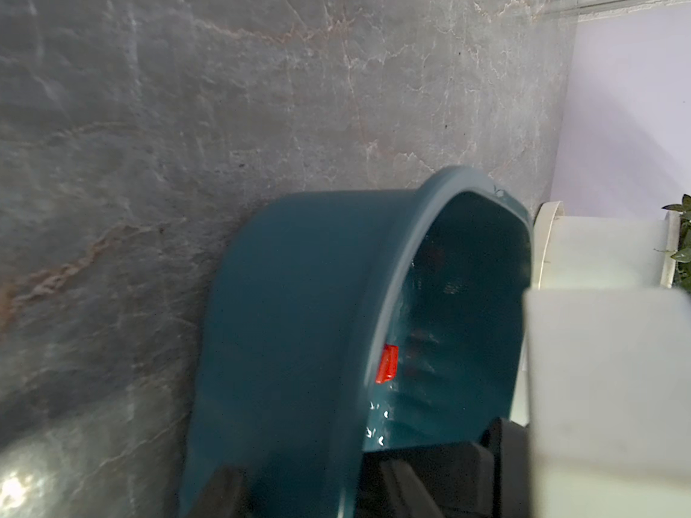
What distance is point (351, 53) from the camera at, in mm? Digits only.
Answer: 169
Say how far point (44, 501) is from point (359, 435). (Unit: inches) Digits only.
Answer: 3.2
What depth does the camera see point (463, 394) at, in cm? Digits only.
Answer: 21.5
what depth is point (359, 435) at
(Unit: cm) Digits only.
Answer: 8.0
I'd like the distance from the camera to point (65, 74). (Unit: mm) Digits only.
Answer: 83
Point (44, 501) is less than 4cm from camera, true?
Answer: no
